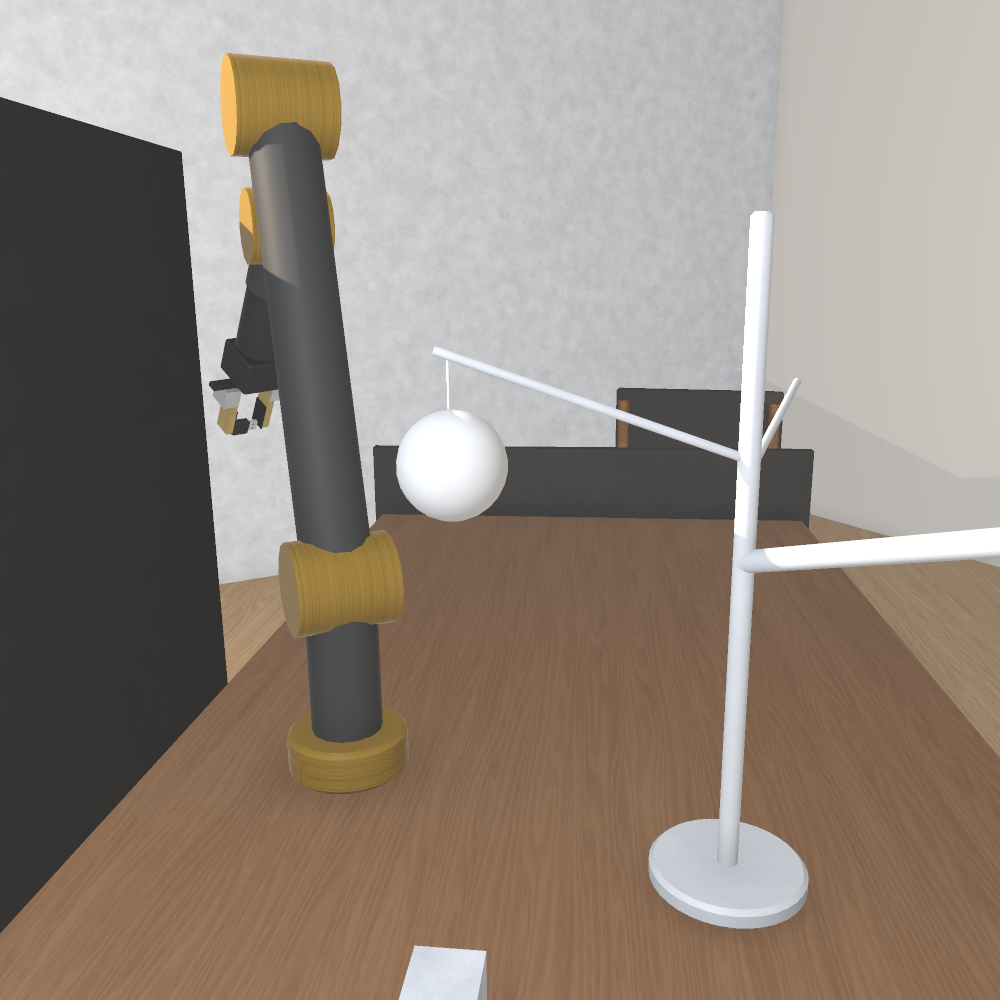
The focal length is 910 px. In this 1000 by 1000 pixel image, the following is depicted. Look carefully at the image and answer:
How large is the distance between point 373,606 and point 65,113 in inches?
115.79

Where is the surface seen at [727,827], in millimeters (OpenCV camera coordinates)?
(146, 210, 588)

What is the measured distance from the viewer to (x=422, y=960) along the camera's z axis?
481mm

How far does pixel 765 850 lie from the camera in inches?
24.03

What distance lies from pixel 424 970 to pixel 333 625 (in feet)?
0.906

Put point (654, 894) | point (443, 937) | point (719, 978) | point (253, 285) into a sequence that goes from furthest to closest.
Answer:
point (253, 285) > point (654, 894) > point (443, 937) > point (719, 978)

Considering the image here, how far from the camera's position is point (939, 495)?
3823 mm

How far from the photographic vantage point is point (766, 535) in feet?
4.596

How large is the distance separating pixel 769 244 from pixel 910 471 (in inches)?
149.30

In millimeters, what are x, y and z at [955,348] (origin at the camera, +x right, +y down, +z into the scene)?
(1832, -609, 3678)

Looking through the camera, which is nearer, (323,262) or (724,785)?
(724,785)

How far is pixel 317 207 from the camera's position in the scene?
70.7 cm

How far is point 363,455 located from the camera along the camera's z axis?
369.3 centimetres

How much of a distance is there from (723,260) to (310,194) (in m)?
3.965

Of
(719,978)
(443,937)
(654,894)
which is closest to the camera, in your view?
(719,978)

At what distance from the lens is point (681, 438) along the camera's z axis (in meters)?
0.530

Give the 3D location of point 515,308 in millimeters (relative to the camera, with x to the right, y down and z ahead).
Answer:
(66, -814, 3887)

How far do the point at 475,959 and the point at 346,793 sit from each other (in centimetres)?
25.0

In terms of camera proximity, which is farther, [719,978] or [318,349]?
[318,349]

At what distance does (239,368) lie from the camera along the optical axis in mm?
991

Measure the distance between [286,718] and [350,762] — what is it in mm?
155

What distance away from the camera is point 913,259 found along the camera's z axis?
3.796 metres
